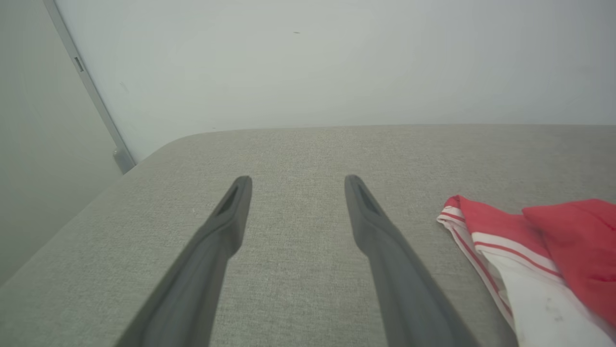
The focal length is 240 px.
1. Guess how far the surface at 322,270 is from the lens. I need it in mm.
approx. 206 millimetres
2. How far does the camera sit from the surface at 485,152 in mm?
approx. 333 millimetres
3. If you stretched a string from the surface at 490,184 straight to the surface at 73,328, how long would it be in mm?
approx. 441 millimetres
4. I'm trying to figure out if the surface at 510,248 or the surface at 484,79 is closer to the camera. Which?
the surface at 510,248
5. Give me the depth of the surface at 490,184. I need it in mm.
approx. 274 millimetres
